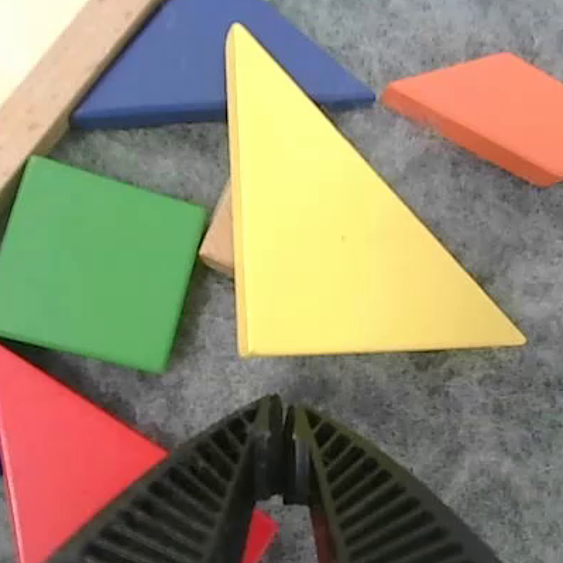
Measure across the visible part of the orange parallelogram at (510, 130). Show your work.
True size ≈ 2.6 cm
Edges: (493, 163), (544, 70)
Apparent size = √((544 - 493)² + (163 - 70)²) = 106 px
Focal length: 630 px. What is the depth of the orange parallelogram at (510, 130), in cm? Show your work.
Depth = focal length × true size / apparent size = 630 × 2.6 / 106 = 15.5 cm
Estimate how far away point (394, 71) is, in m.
0.155
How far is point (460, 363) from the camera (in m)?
0.153
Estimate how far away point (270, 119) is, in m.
0.132
